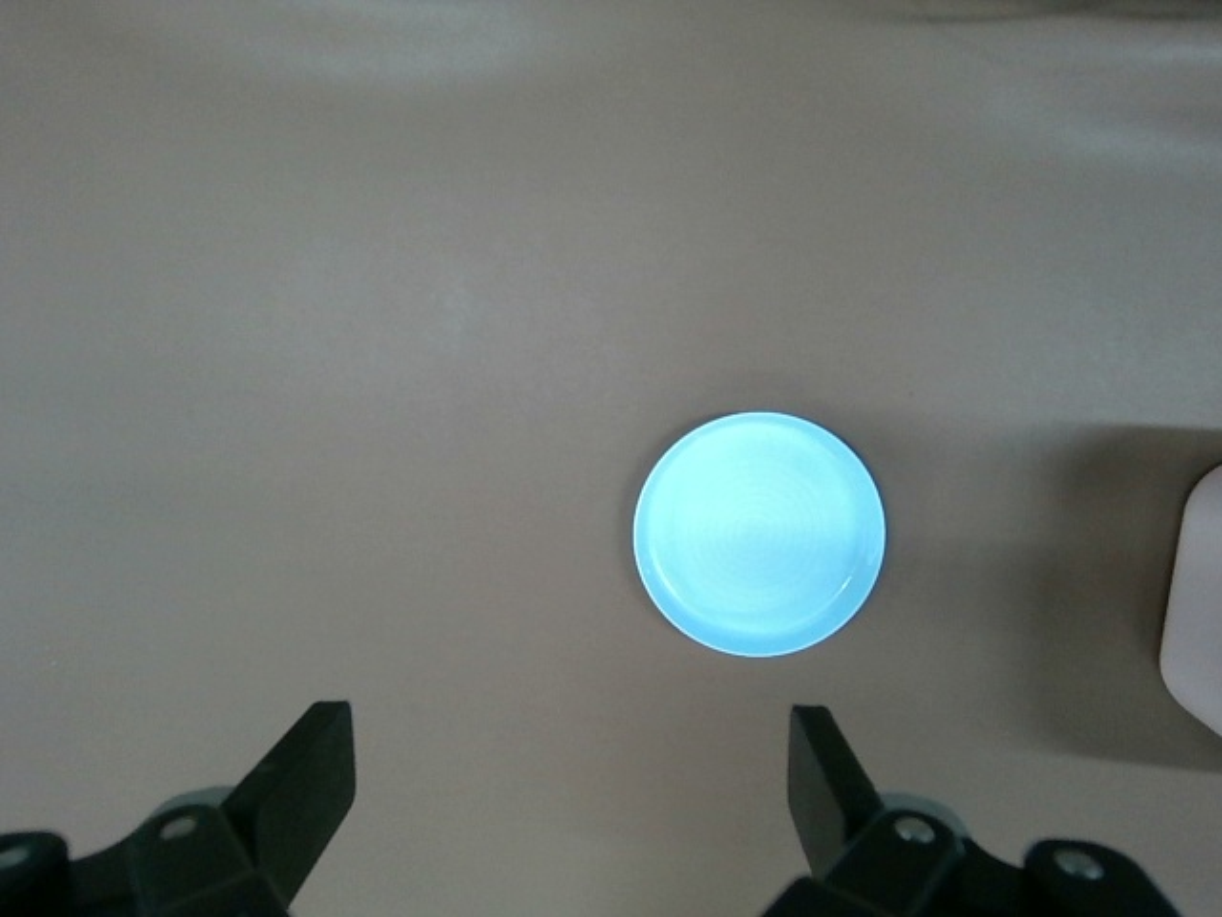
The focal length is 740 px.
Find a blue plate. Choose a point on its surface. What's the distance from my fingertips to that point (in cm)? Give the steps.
Where the fingertips would meet: pixel (570, 746), depth ≈ 16.4 cm
Blue plate: pixel (757, 526), depth ≈ 56.6 cm
Ahead = object depth − fingertip depth = 56.6 − 16.4 = 40.2 cm
Right of the fingertips ≈ 11.7 cm
Down from the fingertips ≈ -1.7 cm
Total distance = √(ahead² + right² + down²) = √(40.2² + 11.7² + (-1.7)²) = 41.9 cm
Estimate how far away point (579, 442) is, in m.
0.576
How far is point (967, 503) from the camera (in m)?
0.556
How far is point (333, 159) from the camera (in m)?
0.567
